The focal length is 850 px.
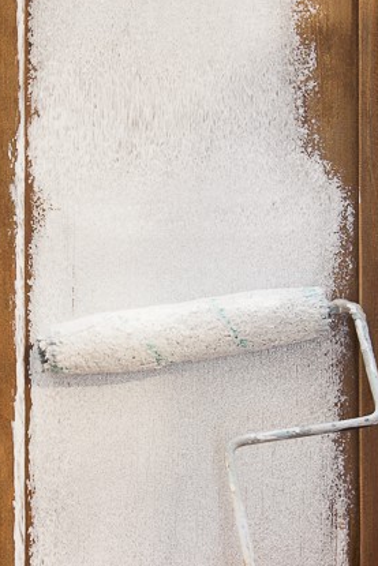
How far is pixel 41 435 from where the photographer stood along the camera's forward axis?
1.78ft

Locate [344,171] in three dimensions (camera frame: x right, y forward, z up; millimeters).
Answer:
(104, 580, 74)

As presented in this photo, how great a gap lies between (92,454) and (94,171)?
0.61 feet

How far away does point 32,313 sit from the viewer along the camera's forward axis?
0.55m

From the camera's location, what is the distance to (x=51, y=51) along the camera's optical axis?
572 mm

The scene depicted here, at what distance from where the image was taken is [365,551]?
55cm

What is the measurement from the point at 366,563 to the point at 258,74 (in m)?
0.33

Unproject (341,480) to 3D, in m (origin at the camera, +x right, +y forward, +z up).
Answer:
(0.10, 0.56, -0.13)

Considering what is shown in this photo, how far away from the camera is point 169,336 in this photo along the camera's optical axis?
0.52 m

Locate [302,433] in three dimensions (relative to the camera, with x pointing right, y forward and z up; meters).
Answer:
(0.07, 0.51, -0.09)

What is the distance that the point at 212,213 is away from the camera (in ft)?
1.88

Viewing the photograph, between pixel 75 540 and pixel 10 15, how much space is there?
338 mm

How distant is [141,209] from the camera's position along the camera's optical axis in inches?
22.3

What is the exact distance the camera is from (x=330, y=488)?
0.55 meters

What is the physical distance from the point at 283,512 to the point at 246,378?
9cm

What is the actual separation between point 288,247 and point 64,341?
0.53 feet

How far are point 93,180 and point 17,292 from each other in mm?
90

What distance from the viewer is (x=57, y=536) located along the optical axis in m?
0.53
